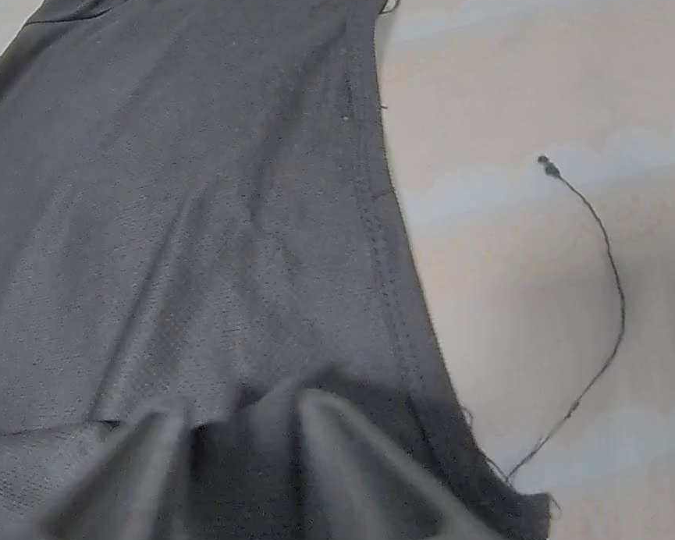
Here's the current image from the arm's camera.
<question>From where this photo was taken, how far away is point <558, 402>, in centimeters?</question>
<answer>10.3 centimeters</answer>
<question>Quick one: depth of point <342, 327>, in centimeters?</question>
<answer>11.5 centimeters</answer>
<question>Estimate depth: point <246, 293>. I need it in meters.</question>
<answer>0.121 meters</answer>
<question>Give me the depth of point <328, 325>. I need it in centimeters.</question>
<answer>11.5 centimeters</answer>
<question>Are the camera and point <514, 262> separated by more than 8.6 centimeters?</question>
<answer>yes</answer>
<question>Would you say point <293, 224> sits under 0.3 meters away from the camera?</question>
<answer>yes</answer>
